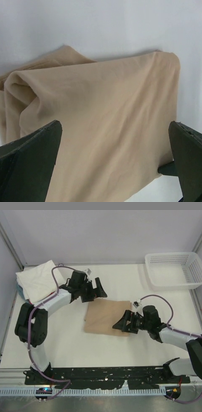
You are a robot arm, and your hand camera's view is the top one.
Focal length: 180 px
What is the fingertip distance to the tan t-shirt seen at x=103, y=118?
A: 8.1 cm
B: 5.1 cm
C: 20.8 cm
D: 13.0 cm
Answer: A
